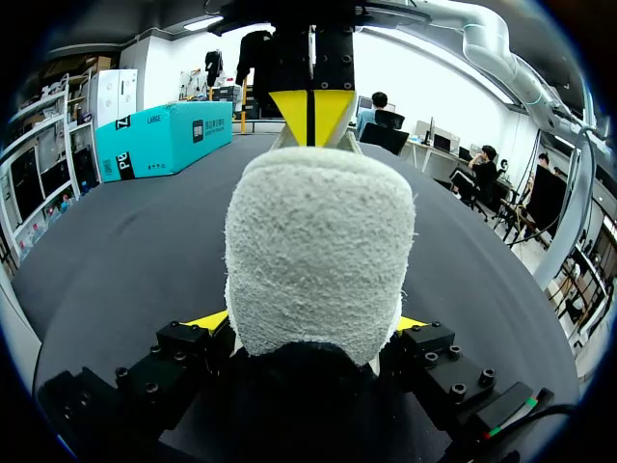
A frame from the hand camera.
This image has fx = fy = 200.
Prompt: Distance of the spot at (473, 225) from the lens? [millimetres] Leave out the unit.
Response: 301

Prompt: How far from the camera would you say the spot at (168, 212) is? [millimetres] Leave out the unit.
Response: 231

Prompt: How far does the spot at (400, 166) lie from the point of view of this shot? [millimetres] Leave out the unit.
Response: 585

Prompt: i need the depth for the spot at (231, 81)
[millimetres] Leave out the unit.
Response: 2316

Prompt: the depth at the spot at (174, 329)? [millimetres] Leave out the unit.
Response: 63

